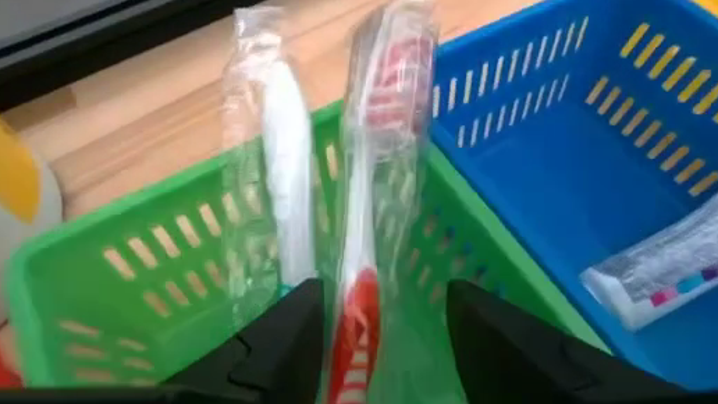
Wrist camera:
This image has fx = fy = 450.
Estimate the camera's range to the green bin at x=107, y=269. Tell me briefly.

Somewhere near 4.7 inches.

Guess how far the white tube at x=699, y=248 is from the lens. Tell me briefly.

About 5.2 inches.

What's the 3D distance the wrapped red toothbrush at x=379, y=137 to the wrapped white toothbrush at x=277, y=151? Answer in a sentence.

I'd say 1.1 inches.

If I'm looking through this camera, how far away is the wrapped white toothbrush at x=277, y=151? Tell me briefly.

Looks like 4.6 inches.

